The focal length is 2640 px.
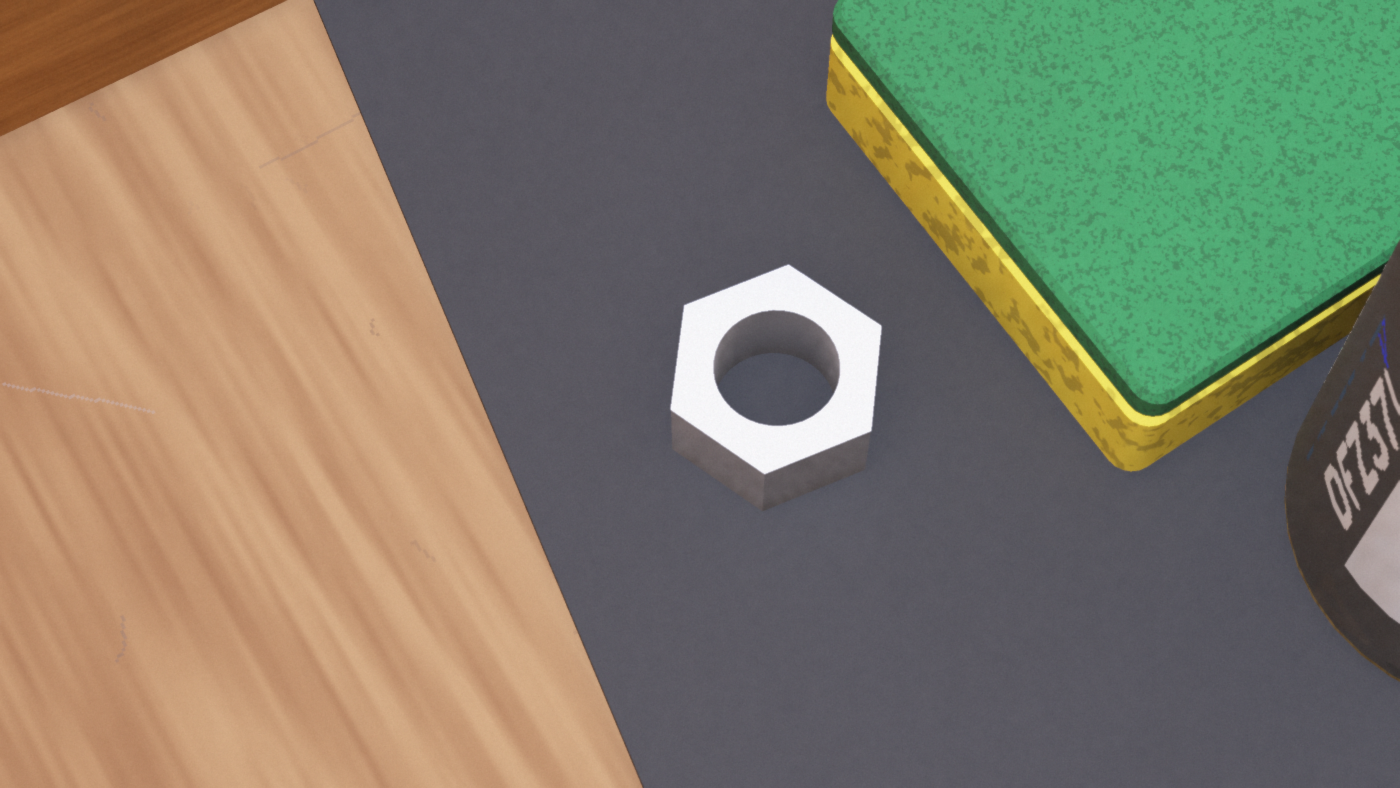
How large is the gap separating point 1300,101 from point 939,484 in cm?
6.8

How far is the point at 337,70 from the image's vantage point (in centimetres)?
37.7

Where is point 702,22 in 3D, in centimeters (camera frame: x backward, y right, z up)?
(-37.7, 0.0, 5.3)

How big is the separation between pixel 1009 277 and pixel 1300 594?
0.183ft

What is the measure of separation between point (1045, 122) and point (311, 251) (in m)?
0.102

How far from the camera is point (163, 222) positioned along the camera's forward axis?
0.367 m

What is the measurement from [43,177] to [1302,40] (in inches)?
6.81

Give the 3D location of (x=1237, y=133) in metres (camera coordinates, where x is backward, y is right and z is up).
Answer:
(-0.341, 0.069, 0.034)

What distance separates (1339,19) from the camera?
1.140ft

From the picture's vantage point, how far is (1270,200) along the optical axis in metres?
0.337

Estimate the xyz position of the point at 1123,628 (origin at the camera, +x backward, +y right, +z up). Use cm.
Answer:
(-34.1, 5.5, -3.0)

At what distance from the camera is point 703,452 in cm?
34.3

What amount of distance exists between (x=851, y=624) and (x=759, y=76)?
0.269ft

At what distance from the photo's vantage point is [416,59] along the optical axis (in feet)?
1.229

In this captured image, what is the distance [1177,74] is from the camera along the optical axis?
344mm

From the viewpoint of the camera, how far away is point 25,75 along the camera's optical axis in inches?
14.21

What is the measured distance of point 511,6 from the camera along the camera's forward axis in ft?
1.240
